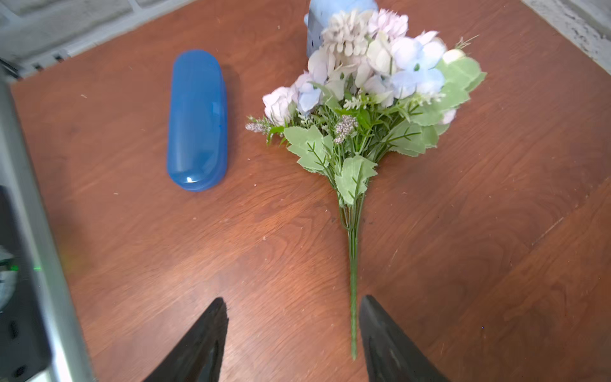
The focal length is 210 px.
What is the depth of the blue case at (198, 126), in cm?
23.5
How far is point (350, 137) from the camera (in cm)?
20.4
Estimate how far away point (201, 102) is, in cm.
23.5
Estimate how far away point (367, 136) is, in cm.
20.2
